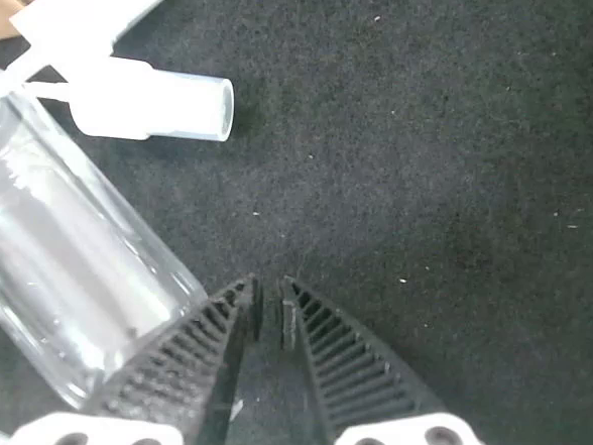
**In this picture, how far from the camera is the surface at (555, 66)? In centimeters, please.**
14.2

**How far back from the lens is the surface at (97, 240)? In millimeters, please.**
138

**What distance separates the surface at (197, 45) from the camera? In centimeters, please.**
14.9

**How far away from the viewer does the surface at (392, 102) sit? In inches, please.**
5.7

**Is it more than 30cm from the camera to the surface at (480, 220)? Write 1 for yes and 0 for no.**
0

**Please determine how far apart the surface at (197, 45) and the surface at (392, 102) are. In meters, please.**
0.066

